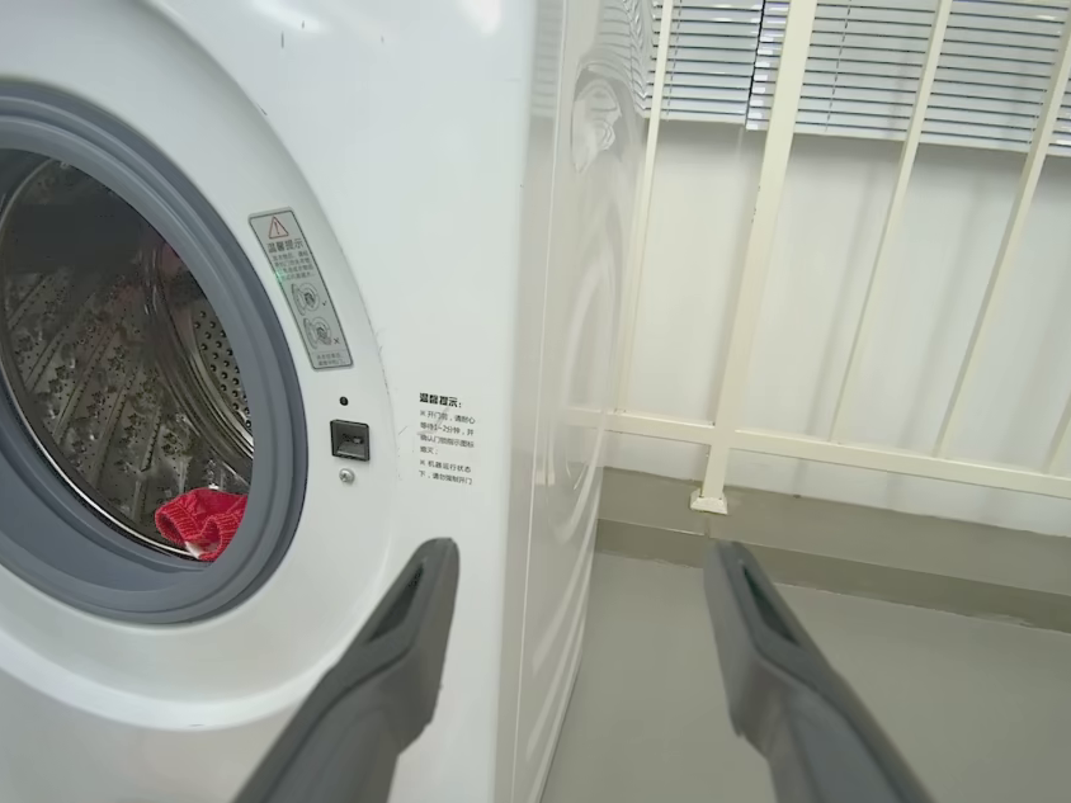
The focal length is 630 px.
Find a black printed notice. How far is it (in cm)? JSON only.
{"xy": [446, 426], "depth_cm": 31.1}
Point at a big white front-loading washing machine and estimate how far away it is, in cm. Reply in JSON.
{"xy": [187, 242], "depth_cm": 32.0}
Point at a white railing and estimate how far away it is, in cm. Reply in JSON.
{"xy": [722, 435], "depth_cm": 112.4}
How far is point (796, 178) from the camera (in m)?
1.07
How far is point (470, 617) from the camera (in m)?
0.35
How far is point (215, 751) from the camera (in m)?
0.43
